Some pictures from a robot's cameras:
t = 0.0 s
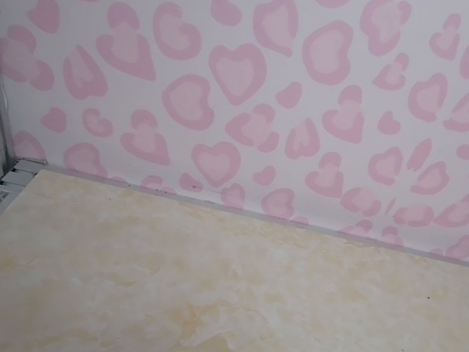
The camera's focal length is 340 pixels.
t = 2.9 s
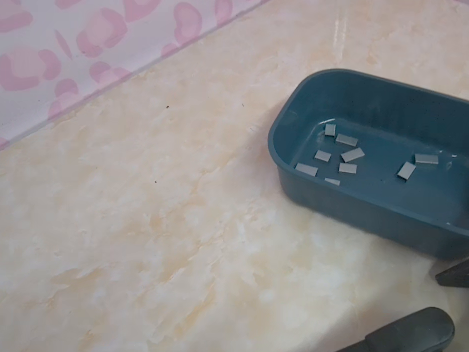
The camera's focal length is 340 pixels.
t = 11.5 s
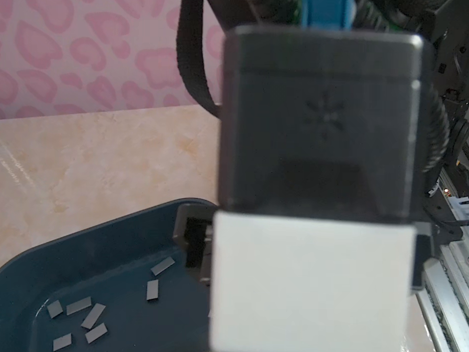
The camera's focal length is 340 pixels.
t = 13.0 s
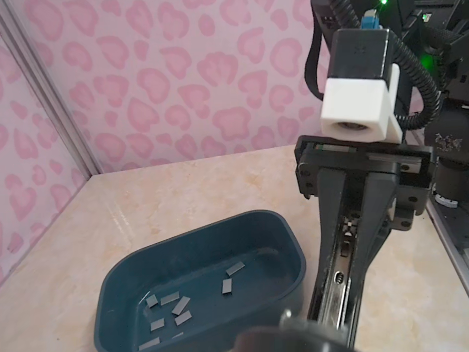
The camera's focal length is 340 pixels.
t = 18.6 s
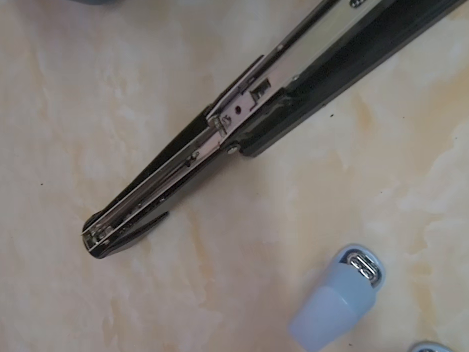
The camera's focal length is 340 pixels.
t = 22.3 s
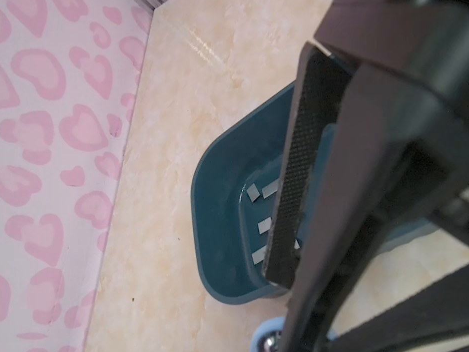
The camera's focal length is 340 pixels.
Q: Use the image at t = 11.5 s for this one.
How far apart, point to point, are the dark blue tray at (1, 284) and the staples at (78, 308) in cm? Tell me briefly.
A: Somewhere around 7.3 cm.
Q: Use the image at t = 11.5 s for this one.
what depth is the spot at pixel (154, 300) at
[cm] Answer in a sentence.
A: The depth is 38.9 cm.
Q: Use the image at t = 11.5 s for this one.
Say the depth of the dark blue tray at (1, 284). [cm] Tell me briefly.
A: Close to 37.1 cm.
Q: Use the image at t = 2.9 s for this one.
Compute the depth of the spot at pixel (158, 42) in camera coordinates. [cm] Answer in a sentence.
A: It's about 60.9 cm away.
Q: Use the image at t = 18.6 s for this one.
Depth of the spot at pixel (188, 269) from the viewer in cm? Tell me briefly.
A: Close to 24.5 cm.
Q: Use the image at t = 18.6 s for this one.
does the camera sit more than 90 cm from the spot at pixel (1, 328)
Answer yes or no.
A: No
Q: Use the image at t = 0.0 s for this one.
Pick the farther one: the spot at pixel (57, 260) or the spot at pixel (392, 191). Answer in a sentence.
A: It's the spot at pixel (392, 191).
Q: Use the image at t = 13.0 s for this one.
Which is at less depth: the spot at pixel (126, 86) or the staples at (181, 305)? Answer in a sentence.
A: It looks like the staples at (181, 305) is nearer.
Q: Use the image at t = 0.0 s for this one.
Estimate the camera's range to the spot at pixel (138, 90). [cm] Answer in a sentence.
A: It's 49.3 cm away.
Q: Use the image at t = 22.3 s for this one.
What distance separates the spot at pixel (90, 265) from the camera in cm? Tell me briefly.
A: Close to 57.8 cm.
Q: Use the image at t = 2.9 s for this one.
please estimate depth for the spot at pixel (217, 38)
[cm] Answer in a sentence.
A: The camera is 60.6 cm from the spot at pixel (217, 38).
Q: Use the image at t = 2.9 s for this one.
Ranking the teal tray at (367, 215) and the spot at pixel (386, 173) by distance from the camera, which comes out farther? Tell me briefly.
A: The spot at pixel (386, 173).
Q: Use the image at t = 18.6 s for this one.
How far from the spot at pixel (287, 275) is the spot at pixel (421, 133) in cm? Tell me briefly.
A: Best guess: 10.7 cm.
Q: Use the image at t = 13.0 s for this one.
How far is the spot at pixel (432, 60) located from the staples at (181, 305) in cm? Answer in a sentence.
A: The distance is about 38.8 cm.
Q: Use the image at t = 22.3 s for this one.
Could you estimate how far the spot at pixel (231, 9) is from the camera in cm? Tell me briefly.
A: Roughly 55.4 cm from the viewpoint.
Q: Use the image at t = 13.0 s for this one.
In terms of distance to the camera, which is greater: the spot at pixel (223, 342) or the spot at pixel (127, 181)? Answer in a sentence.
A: The spot at pixel (127, 181) is the more distant one.
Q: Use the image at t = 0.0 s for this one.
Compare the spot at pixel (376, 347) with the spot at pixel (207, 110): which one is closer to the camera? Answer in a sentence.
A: The spot at pixel (376, 347) sits closer.
